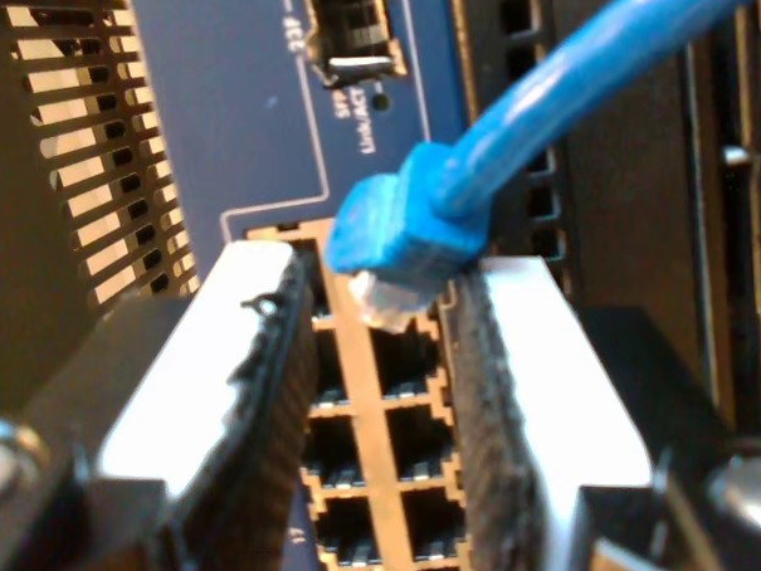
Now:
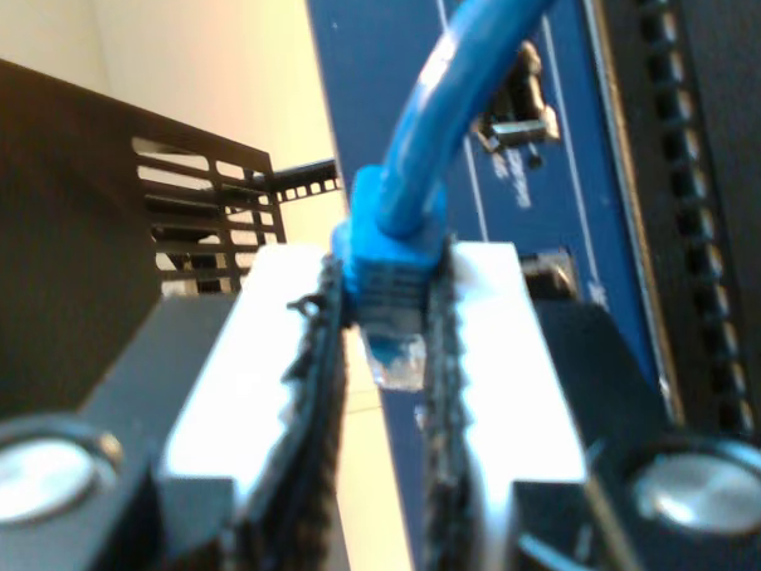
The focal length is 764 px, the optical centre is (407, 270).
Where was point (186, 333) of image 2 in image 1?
moved
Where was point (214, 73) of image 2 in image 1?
out of view
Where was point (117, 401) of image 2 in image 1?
on the gripper
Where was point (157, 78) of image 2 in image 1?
out of view
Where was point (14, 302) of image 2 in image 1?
out of view
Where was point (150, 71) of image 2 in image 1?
out of view
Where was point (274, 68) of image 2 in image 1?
out of view
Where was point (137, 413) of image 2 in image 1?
on the gripper
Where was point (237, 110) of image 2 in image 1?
out of view
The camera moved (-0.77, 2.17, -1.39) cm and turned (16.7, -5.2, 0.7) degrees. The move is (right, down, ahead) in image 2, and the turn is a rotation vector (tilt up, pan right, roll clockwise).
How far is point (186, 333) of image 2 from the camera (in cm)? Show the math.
In image 1: it moved, so can't triangulate
Estimated depth: about 8.2 cm
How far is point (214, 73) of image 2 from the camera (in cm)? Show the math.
In image 1: out of view, so can't triangulate
Estimated depth: about 189.0 cm
